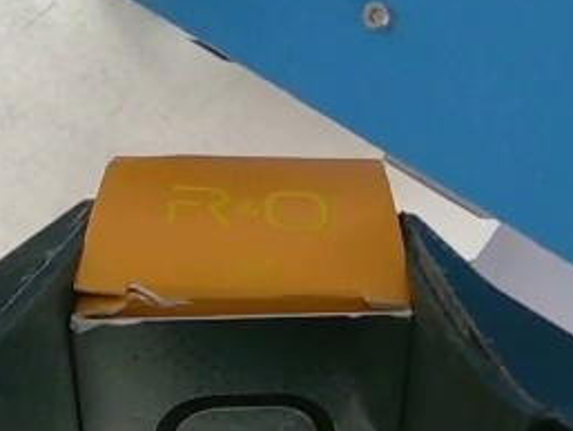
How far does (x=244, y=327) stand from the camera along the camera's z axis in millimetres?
114

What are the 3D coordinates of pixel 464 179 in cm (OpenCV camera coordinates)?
(5.0, -1.0, 24.6)

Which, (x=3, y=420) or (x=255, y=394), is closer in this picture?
(x=3, y=420)

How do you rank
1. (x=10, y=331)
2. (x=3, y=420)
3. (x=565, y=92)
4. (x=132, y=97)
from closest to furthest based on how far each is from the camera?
(x=3, y=420)
(x=10, y=331)
(x=565, y=92)
(x=132, y=97)

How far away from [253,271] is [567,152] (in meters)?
0.136

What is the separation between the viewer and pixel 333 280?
0.385ft

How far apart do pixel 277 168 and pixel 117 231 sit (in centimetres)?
2.9

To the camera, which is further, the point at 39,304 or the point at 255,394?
the point at 255,394

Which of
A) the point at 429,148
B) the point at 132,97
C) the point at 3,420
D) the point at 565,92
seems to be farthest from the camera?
the point at 132,97

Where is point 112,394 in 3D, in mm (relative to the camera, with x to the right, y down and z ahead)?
(-22, 23, 115)

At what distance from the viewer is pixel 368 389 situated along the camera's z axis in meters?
0.111

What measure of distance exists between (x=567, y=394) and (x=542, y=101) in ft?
0.547

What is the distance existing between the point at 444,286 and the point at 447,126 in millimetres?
149

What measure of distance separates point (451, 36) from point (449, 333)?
0.167 metres

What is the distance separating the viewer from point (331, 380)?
0.396 feet

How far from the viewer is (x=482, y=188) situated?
0.798 ft

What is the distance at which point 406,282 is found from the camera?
114 mm

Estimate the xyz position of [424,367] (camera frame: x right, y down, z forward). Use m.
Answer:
(0.013, 0.014, 0.085)

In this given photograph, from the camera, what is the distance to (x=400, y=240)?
0.411 feet

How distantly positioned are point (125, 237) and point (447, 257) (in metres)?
0.043

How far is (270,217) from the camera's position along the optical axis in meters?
0.128

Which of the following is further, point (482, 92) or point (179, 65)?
point (179, 65)

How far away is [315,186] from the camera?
13.5 cm
